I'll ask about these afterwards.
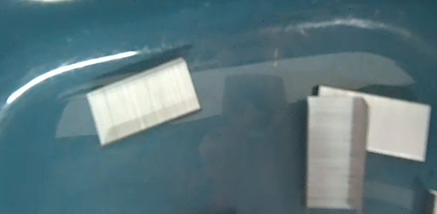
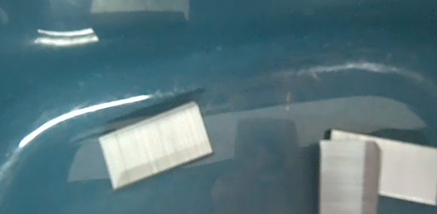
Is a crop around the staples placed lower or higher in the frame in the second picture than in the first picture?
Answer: Lower.
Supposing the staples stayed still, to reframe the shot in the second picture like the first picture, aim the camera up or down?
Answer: Down.
